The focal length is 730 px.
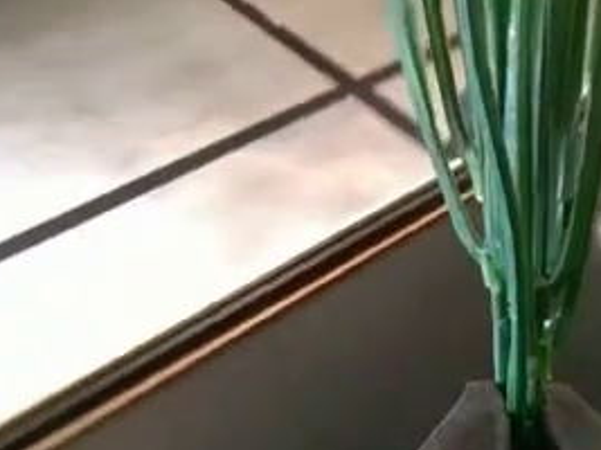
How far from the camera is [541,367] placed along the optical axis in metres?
0.094

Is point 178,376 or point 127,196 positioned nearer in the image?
point 178,376

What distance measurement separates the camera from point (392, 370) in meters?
0.555

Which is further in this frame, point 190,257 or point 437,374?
point 190,257

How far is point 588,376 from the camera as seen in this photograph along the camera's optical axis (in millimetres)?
522

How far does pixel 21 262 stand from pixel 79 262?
0.149m

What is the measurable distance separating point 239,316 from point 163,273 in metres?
1.336

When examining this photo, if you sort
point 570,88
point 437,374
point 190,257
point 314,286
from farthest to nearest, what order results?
point 190,257
point 314,286
point 437,374
point 570,88

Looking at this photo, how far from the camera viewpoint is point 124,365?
1.907 feet

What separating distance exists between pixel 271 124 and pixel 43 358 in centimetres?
96.2

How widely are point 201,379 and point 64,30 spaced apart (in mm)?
2554

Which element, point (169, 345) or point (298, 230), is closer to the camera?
point (169, 345)

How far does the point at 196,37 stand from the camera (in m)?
2.770

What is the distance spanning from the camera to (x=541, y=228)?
9.4 cm

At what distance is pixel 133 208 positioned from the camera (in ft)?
6.941

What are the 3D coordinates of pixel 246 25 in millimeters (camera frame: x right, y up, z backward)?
(-175, 709, -2794)

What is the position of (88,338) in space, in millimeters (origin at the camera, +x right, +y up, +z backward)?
(-474, -266, -1788)

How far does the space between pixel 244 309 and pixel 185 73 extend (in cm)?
209.3

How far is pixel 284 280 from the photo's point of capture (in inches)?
24.56

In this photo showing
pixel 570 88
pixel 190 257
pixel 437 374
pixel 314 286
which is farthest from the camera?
pixel 190 257

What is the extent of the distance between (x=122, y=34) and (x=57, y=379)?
4.931 feet

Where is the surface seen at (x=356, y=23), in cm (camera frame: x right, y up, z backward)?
(21.6, 72.7, -274.1)

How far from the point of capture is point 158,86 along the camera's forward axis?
255.8 cm
